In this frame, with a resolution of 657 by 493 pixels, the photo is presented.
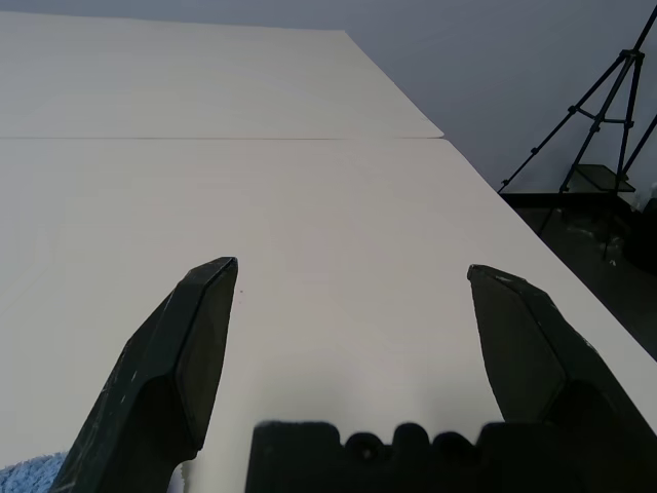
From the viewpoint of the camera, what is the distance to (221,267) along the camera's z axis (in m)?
0.100

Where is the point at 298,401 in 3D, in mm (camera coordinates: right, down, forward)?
(-12, 73, 191)

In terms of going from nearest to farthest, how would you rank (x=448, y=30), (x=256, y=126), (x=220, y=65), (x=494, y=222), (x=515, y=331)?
(x=515, y=331)
(x=494, y=222)
(x=256, y=126)
(x=220, y=65)
(x=448, y=30)

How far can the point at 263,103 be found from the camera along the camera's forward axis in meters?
0.490

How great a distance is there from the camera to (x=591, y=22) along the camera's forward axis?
47.67 inches

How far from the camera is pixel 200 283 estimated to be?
8.9cm

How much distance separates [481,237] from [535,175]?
1.498 m

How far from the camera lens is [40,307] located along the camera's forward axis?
0.226m

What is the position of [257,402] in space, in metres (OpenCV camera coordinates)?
(-0.031, 0.073, 0.190)

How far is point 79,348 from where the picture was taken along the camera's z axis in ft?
0.675

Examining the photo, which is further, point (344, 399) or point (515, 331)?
point (344, 399)

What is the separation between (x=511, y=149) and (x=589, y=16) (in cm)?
44.0

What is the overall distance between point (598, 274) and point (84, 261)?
1669 mm

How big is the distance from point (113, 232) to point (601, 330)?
1.044ft

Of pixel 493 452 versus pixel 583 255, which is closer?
pixel 493 452

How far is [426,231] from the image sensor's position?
11.90 inches

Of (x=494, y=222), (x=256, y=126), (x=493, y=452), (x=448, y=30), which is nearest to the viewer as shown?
(x=493, y=452)

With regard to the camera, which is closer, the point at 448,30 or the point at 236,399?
the point at 236,399

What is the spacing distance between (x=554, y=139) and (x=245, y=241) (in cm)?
156.3

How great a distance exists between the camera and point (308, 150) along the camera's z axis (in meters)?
0.398

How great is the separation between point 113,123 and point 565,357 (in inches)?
18.40

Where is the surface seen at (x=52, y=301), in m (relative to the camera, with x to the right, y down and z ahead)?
(-0.155, 0.032, 0.230)

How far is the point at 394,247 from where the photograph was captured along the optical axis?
286 mm
